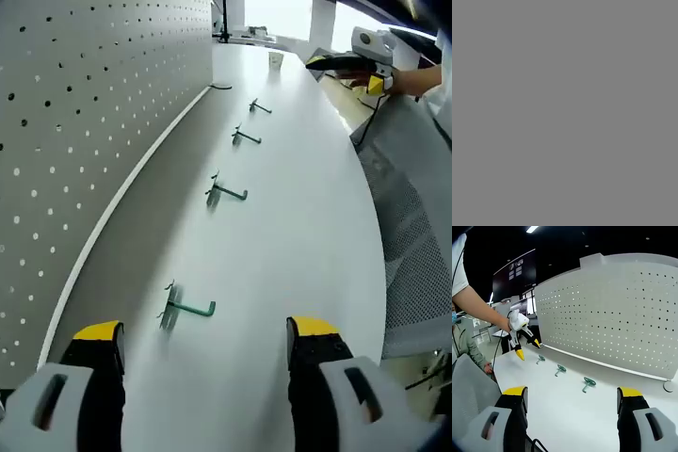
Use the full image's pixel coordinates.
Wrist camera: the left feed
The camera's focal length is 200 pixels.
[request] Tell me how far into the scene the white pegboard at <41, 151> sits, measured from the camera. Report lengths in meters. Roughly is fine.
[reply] It's about 0.10 meters away.
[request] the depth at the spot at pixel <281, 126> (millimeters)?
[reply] Estimated at 338 millimeters.
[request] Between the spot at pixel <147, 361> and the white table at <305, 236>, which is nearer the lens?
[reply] The spot at pixel <147, 361>.
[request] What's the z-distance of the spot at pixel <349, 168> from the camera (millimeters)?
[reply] Roughly 288 millimeters.
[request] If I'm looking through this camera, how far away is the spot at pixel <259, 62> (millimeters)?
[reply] Somewhere near 713 millimeters.
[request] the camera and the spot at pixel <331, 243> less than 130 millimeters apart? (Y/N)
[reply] N
